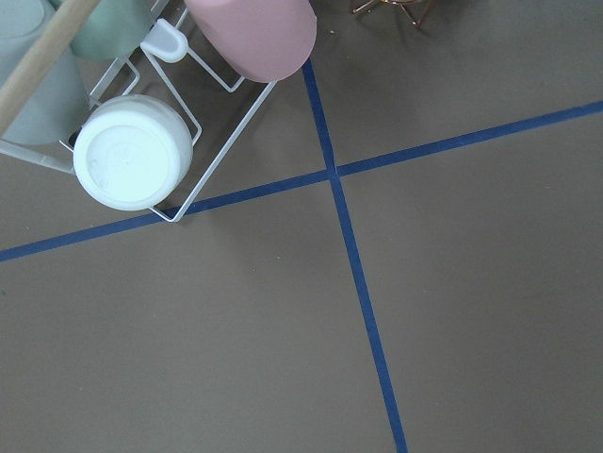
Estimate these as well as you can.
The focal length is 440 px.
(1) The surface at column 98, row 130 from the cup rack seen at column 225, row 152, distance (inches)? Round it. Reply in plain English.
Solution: Measured in 3D, the distance from the surface at column 98, row 130 to the cup rack seen at column 225, row 152 is 7 in.
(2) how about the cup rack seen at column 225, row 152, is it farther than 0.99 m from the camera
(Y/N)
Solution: N
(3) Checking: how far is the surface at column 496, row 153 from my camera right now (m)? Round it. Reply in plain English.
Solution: The z-distance from the camera to the surface at column 496, row 153 is 0.40 m.
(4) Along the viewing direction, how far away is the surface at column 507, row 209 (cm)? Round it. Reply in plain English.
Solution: The surface at column 507, row 209 is at a depth of 40 cm.
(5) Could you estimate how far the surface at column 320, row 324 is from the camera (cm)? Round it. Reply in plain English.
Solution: The surface at column 320, row 324 sits 40 cm from the camera.
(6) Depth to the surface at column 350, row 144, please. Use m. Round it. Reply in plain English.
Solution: The camera sees the surface at column 350, row 144 at a depth of 0.40 m.
